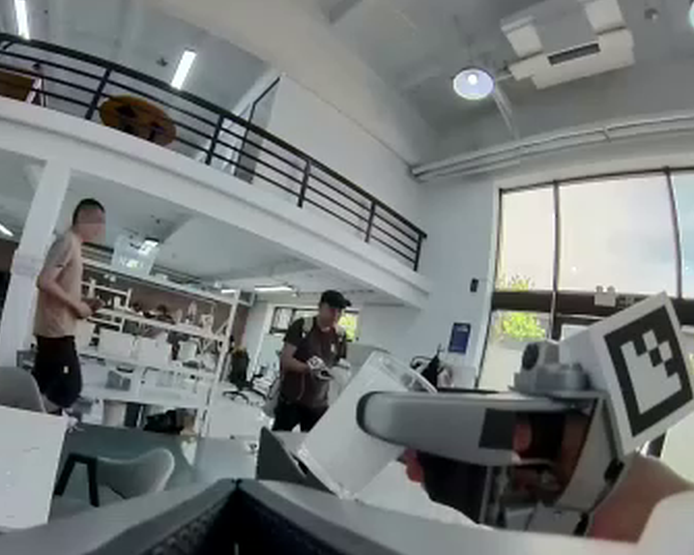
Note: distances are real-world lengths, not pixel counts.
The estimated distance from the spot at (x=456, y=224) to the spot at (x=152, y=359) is 5.04 m.
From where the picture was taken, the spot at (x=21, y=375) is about 0.88 m away.
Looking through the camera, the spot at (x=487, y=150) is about 4.89 m away.
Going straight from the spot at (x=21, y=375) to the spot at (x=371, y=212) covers 4.77 m.
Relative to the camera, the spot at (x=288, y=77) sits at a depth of 4.35 m.
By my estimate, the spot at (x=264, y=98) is 4.46 m from the camera.
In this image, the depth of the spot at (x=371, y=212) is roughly 5.02 m.
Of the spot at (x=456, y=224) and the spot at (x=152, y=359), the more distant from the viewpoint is the spot at (x=456, y=224).
